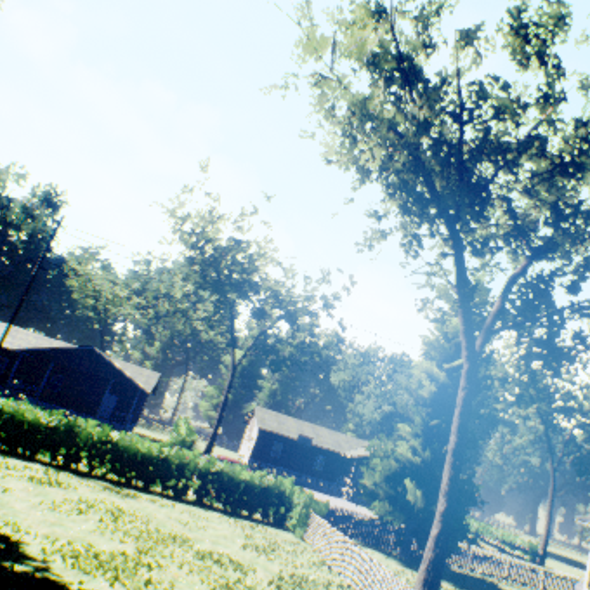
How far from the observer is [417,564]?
27856 mm

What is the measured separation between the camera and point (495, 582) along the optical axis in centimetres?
2972

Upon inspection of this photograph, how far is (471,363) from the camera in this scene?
59.9 ft

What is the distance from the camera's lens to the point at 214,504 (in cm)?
2836

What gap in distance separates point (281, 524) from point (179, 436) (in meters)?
18.2

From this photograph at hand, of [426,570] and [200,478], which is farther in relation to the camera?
[200,478]

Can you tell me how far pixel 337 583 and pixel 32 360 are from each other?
44929 millimetres

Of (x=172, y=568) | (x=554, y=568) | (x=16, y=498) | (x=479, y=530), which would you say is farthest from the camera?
(x=479, y=530)

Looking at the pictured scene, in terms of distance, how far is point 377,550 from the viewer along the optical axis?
28653 millimetres

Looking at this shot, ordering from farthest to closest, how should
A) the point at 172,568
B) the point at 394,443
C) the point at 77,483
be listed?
the point at 394,443 → the point at 77,483 → the point at 172,568

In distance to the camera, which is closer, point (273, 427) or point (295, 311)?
point (295, 311)

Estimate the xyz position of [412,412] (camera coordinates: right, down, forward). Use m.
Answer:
(6.81, 6.71, 30.84)

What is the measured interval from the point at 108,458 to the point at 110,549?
1219 centimetres

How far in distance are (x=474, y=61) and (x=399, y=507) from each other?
21.8m

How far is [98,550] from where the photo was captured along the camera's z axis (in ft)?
49.3

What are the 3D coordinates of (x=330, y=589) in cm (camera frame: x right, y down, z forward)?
(124, 949, 1763)

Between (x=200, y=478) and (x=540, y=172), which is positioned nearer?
(x=540, y=172)

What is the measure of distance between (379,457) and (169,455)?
36.6ft

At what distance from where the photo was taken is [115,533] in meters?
17.3

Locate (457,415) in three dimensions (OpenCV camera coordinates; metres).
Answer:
(5.49, 4.05, 17.87)

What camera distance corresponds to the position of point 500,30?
609 inches

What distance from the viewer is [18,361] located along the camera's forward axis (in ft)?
166

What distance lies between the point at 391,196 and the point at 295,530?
51.2ft
